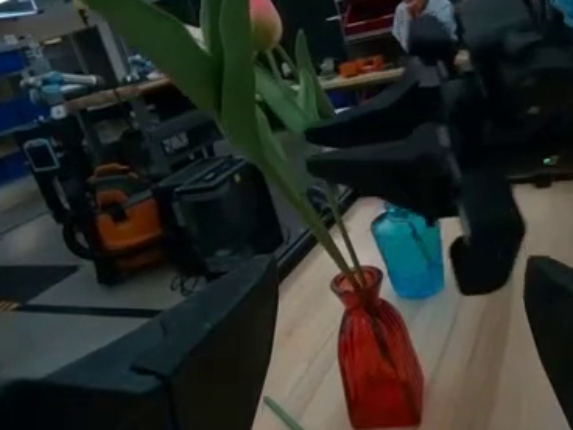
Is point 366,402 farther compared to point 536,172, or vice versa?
point 366,402

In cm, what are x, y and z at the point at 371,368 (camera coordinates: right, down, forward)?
(5.6, 10.1, 33.1)

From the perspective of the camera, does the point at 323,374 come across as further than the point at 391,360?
Yes

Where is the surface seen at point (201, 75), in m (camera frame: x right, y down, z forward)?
(-0.032, -0.054, 0.199)

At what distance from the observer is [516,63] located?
0.222 metres

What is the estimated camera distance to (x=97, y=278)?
316.5cm

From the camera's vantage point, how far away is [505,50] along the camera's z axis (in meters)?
0.221

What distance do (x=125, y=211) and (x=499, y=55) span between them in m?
2.816

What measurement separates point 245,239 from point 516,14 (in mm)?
2384

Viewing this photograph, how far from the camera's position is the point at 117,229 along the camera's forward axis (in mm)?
2897

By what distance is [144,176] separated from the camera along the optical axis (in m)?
3.057

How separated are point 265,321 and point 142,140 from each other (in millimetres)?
3731

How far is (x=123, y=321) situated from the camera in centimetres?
256.5

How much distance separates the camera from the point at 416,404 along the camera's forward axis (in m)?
0.347

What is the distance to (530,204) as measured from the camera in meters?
0.605

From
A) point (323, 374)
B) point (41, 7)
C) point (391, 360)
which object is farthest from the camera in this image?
point (41, 7)

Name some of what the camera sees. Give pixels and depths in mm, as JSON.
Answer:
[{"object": "red vase", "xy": [377, 359], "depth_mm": 329}]

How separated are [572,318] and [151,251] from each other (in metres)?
2.981
